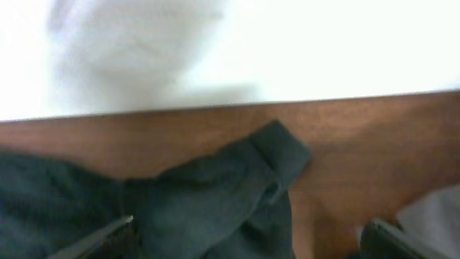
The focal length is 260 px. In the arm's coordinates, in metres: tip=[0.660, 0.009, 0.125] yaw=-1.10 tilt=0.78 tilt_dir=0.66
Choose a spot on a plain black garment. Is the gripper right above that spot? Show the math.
Plain black garment: pixel (211, 209)
Where the gripper would land: (276, 227)
Error right in the picture ~ -0.050 m
Error up in the picture ~ 0.013 m
Picture right, in the arm's axes = (cos(yaw), sin(yaw)) = (cos(-1.10), sin(-1.10)) = (0.454, -0.891)
Picture up, in the arm's axes = (-sin(yaw), cos(yaw)) = (0.891, 0.454)
Move = error right * picture right + error up * picture up = -0.050 * (0.454, -0.891) + 0.013 * (0.891, 0.454) = (-0.011, 0.050) m
New position = tip + move = (0.660, 0.009) + (-0.011, 0.050) = (0.649, 0.059) m
Distance to move = sqrt((-0.011)**2 + 0.050**2) = 0.051 m
Lined up (within 0.02 m)? 0.051 >= 0.02, so no
